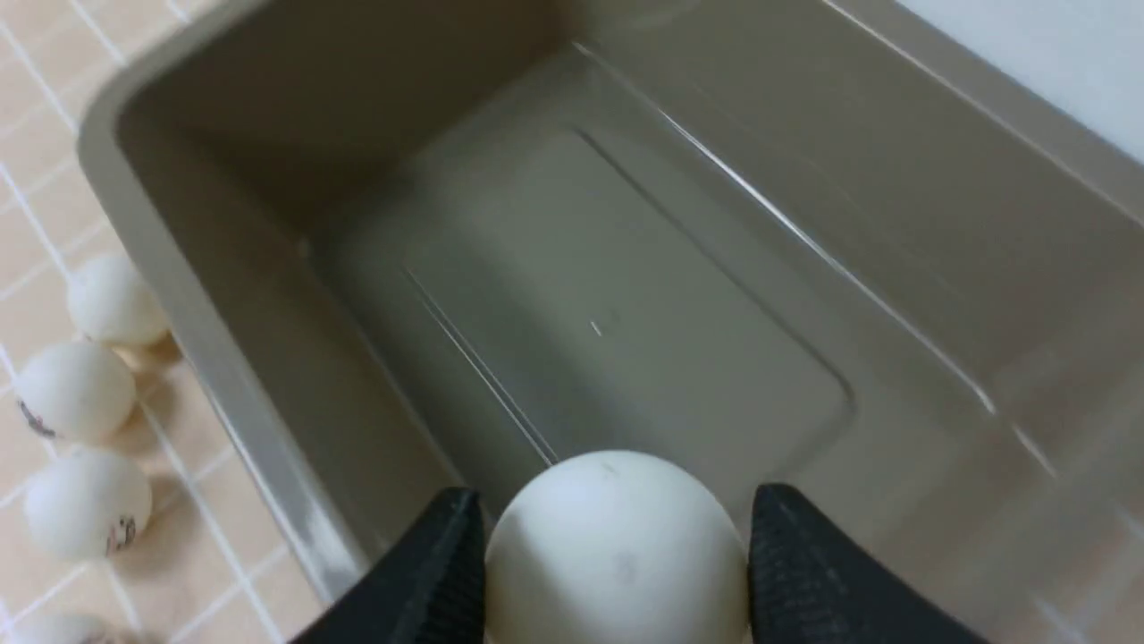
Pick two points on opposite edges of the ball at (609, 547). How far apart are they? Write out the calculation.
Physical span ≈ 3.6 cm
Edge pixels: (488, 547), (744, 547)
Span in the image = 744 - 488 = 256 px
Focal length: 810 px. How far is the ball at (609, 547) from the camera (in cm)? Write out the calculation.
Depth = focal length · physical span / span in the image = 810 · 3.6 / 256 = 11.4 cm
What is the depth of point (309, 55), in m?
0.317
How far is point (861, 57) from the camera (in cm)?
25.0
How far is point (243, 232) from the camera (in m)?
0.319
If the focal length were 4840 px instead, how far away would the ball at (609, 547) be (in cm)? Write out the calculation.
Depth = focal length · physical span / span in the image = 4840 · 3.6 / 256 = 68.1 cm
